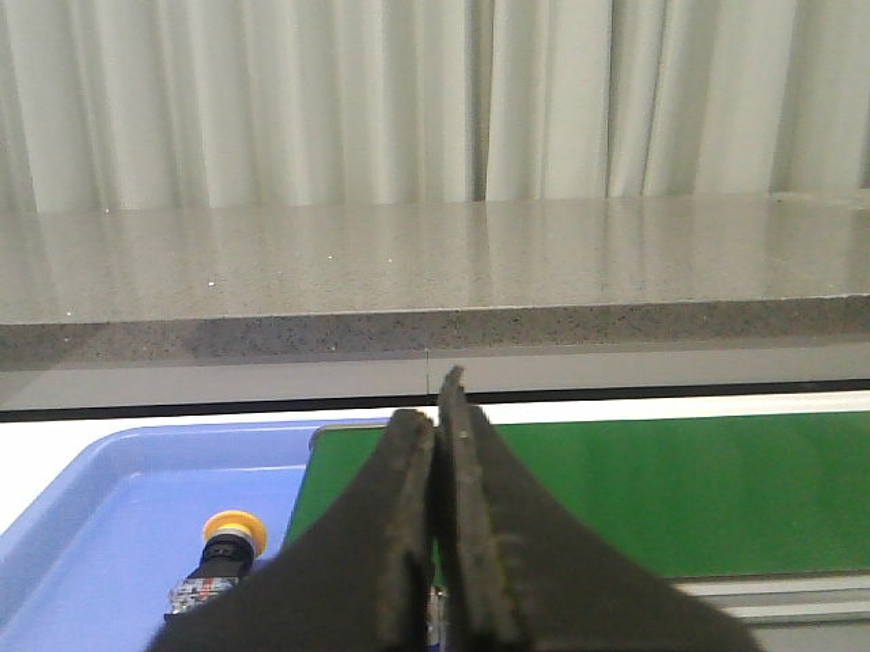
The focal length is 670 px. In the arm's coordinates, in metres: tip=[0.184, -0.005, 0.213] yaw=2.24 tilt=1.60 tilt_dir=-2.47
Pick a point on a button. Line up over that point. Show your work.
Button: at (219, 557)
Where the gripper would land: below the picture
Error right in the picture ≈ -0.114 m
Error up in the picture ≈ 0.207 m
Picture right, in the arm's axes = (cos(yaw), sin(yaw)) = (cos(2.24), sin(2.24)) = (-0.620, 0.784)
Picture up, in the arm's axes = (-sin(yaw), cos(yaw)) = (-0.784, -0.620)
Move = error right × picture right + error up × picture up = -0.114 × (-0.620, 0.784) + 0.207 × (-0.784, -0.620) = (-0.092, -0.218) m
Goal = tip + move = (0.184, -0.005) + (-0.092, -0.218) = (0.092, -0.223) m
Distance to move = √((-0.092)² + (-0.218)²) = 0.237 m
Lined up before moving (within 0.02 m)? 0.237 ≥ 0.02, so no
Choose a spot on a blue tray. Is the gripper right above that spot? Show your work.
Blue tray: at (95, 545)
Where the gripper would land: below the picture
Error right in the picture ≈ -0.211 m
Error up in the picture ≈ 0.261 m
Picture right, in the arm's axes = (cos(yaw), sin(yaw)) = (cos(2.24), sin(2.24)) = (-0.620, 0.784)
Picture up, in the arm's axes = (-sin(yaw), cos(yaw)) = (-0.784, -0.620)
Move = error right × picture right + error up × picture up = -0.211 × (-0.620, 0.784) + 0.261 × (-0.784, -0.620) = (-0.074, -0.327) m
Goal = tip + move = (0.184, -0.005) + (-0.074, -0.327) = (0.110, -0.332) m
Distance to move = √((-0.074)² + (-0.327)²) = 0.335 m
Lined up (within 0.02 m)? 0.335 ≥ 0.02, so no
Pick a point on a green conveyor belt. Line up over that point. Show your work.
Green conveyor belt: at (653, 491)
Where the gripper would land: below the picture
Error right in the picture ≈ 0.122 m
Error up in the picture ≈ 0.212 m
Picture right, in the arm's axes = (cos(yaw), sin(yaw)) = (cos(2.24), sin(2.24)) = (-0.620, 0.784)
Picture up, in the arm's axes = (-sin(yaw), cos(yaw)) = (-0.784, -0.620)
Move = error right × picture right + error up × picture up = 0.122 × (-0.620, 0.784) + 0.212 × (-0.784, -0.620) = (-0.242, -0.036) m
Goal = tip + move = (0.184, -0.005) + (-0.242, -0.036) = (-0.058, -0.041) m
Distance to move = √((-0.242)² + (-0.036)²) = 0.245 m
Lined up before moving (within 0.02 m)? 0.245 ≥ 0.02, so no
